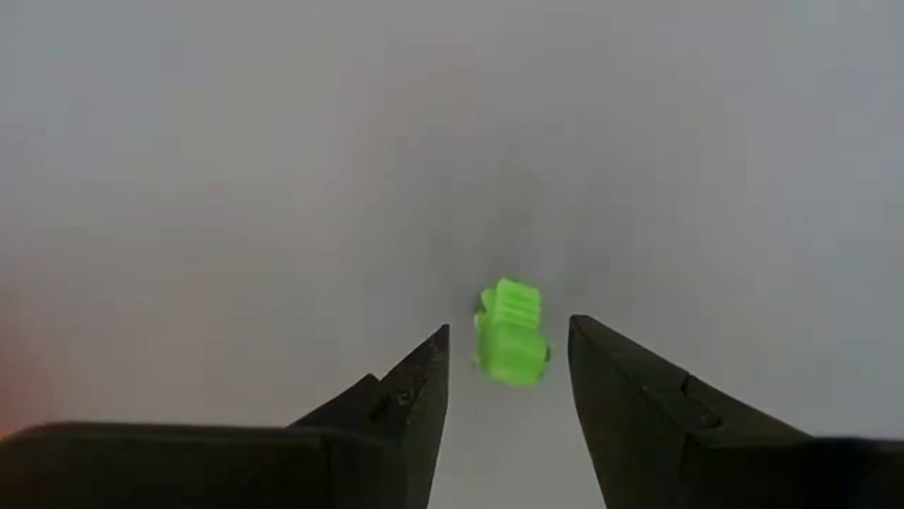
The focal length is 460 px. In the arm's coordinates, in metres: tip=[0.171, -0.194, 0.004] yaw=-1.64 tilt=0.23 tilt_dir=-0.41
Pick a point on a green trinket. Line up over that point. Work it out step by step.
Green trinket: at (510, 331)
Spot straight below the gripper: (498, 339)
Offset right in the picture ≈ 0.004 m
Offset up in the picture ≈ 0.001 m
Picture right, in the arm's axes = (cos(yaw), sin(yaw)) = (cos(-1.64), sin(-1.64)) = (-0.069, -0.998)
Picture up, in the arm's axes = (-sin(yaw), cos(yaw)) = (0.998, -0.069)
Move = offset right * picture right + offset up * picture up = 0.004 * (-0.069, -0.998) + 0.001 * (0.998, -0.069) = (0.001, -0.004) m
New position = tip + move = (0.171, -0.194) + (0.001, -0.004) = (0.172, -0.198) m
Distance to move = sqrt(0.001^2 + (-0.004)^2) = 0.004 m
Lined up before the move (within 0.02 m)? 0.004 < 0.02, so yes
